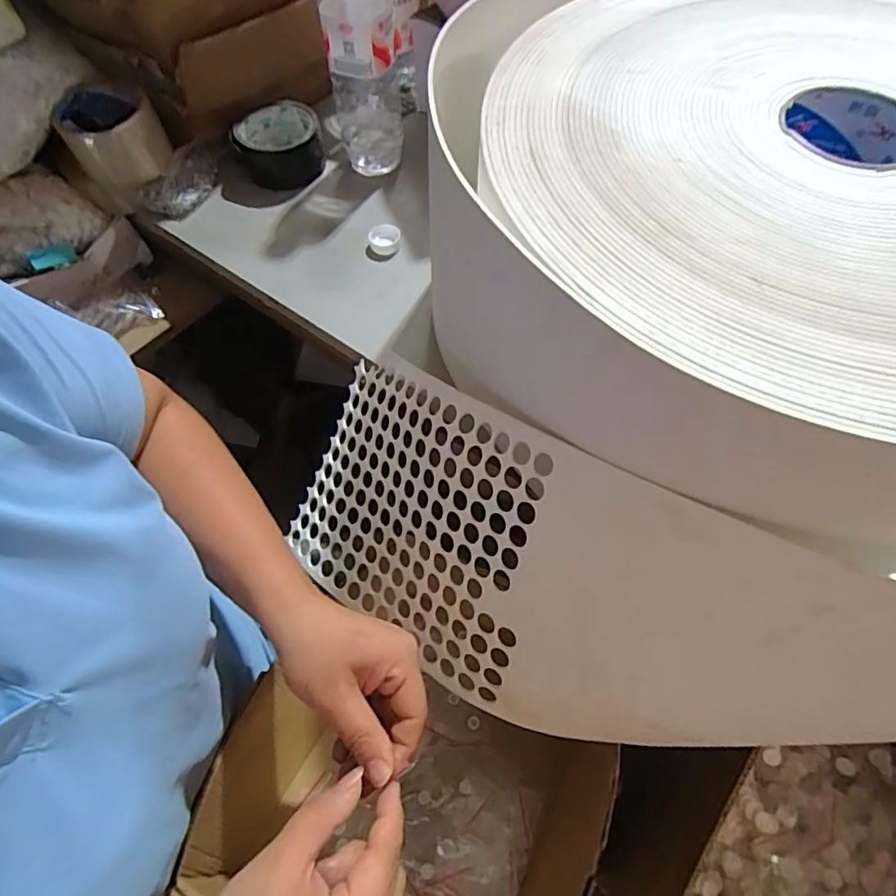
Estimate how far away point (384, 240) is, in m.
0.541
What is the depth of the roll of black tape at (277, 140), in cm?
61.8
